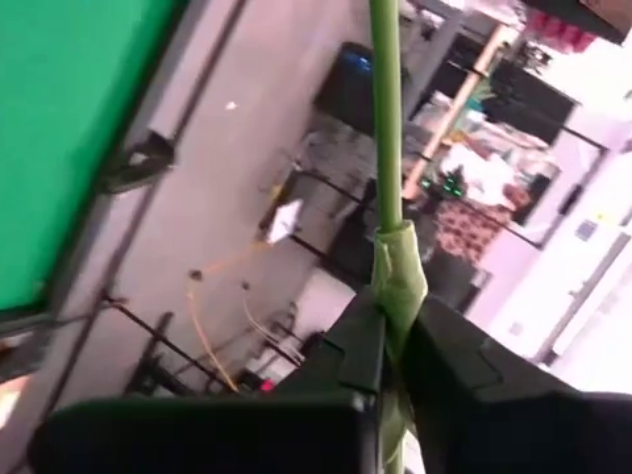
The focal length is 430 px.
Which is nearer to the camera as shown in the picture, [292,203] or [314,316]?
[292,203]

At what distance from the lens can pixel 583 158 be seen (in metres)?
3.611

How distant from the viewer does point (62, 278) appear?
0.430m

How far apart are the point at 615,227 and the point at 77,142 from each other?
14.122 ft

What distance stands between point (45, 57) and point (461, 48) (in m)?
2.964

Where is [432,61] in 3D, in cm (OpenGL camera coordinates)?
(78.2, 117.6, -279.9)

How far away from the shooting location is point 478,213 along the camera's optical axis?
134.39 inches

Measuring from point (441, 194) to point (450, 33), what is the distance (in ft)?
3.921

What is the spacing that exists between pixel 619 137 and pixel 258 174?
3346 millimetres

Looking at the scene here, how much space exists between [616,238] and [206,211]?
346.5 centimetres

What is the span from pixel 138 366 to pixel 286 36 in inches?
83.79

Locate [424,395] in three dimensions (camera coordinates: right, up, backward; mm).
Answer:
(20, -30, -79)

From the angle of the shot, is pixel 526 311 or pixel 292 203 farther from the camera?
pixel 526 311

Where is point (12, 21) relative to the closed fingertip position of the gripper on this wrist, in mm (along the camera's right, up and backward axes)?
(-208, 154, -169)

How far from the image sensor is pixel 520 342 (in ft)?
12.784

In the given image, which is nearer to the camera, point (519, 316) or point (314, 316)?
point (519, 316)

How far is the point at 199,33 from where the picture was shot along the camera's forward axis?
5.281 ft

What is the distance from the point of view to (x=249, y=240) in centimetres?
314.9

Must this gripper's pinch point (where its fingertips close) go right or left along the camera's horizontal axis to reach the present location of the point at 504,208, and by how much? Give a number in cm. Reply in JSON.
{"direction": "right", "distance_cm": 157.5}

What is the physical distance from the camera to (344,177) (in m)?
3.315

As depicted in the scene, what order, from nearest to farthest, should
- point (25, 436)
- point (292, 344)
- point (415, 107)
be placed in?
point (25, 436), point (415, 107), point (292, 344)

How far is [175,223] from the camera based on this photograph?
219.9 centimetres

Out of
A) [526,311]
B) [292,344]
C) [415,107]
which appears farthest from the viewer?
[292,344]

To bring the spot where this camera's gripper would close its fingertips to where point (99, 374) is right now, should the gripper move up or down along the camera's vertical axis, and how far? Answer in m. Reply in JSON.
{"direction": "down", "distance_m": 0.727}

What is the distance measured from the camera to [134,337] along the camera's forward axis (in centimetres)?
248.8

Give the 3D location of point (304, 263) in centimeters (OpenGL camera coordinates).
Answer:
(-11.7, -30.1, -481.0)

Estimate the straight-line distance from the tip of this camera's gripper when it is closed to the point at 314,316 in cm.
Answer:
531.0
